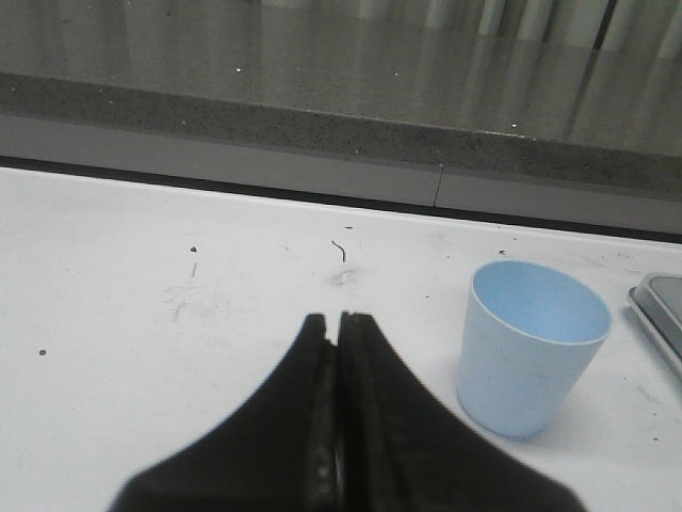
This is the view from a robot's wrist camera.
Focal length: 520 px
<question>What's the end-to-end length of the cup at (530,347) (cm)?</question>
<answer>10.2 centimetres</answer>
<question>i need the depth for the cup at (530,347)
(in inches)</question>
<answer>10.4 inches</answer>
